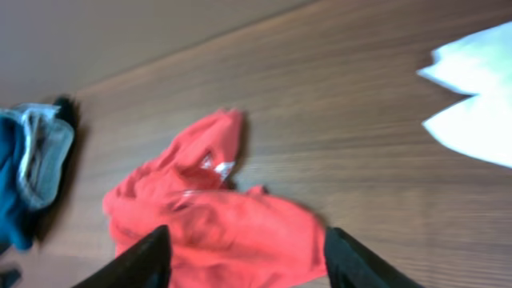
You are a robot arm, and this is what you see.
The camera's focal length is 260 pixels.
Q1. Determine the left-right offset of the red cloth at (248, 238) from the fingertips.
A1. left 0.3 inches

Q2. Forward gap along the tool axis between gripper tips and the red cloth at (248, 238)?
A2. 5.9 inches

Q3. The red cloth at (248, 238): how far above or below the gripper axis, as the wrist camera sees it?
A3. down 5.8 inches

